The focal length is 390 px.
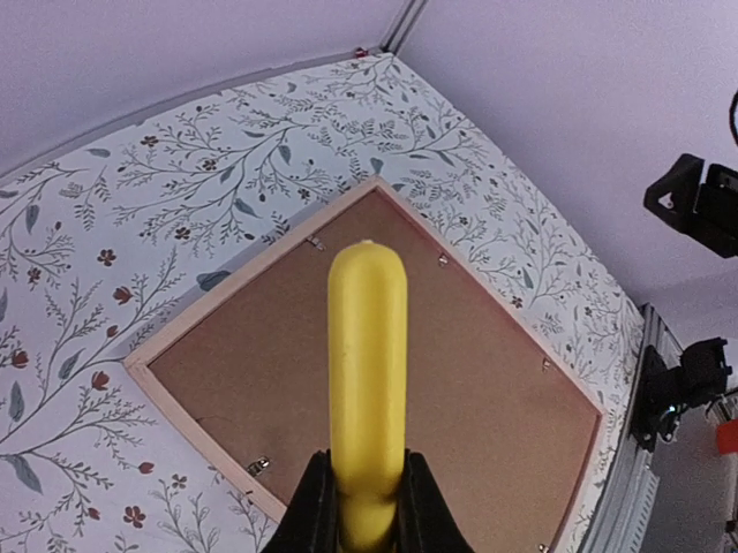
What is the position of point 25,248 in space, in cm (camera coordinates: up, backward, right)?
(2.0, -25.7, -30.0)

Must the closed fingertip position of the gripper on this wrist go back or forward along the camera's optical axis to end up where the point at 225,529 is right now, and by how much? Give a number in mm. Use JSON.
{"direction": "forward", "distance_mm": 140}

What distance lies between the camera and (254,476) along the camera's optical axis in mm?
251

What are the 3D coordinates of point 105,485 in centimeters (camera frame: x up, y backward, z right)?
(-15.5, -21.1, -18.7)

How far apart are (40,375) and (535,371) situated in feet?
1.592

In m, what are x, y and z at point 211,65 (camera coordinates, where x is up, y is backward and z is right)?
(0.259, -0.421, -0.193)

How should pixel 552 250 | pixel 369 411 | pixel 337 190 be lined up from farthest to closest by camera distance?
pixel 552 250 > pixel 337 190 > pixel 369 411

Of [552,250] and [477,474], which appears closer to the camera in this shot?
[477,474]

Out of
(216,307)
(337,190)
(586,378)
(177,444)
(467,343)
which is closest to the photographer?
(177,444)

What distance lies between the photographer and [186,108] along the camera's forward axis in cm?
40.5

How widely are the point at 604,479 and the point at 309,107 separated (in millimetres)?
628

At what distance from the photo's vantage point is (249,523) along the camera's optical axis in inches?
9.55

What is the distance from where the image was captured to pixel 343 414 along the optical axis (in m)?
0.080

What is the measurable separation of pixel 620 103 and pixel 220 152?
603mm

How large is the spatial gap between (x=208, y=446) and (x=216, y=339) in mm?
84

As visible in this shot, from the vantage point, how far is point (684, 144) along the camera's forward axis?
1.535 ft

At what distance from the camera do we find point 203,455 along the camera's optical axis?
24.9cm

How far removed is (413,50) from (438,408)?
26.16 inches

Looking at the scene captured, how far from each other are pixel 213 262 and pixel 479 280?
0.284 m

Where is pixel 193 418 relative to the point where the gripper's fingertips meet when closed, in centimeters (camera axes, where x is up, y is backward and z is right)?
(-5.5, -15.8, -12.4)

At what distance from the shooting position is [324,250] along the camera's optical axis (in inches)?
14.69

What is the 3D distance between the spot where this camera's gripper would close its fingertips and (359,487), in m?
0.016

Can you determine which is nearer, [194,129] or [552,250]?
[194,129]

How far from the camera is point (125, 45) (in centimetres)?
30.1

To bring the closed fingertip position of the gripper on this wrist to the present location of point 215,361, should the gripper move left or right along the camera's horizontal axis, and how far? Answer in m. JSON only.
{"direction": "left", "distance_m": 0.115}

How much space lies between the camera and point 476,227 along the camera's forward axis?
0.506 m

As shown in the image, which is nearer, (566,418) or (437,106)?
(566,418)
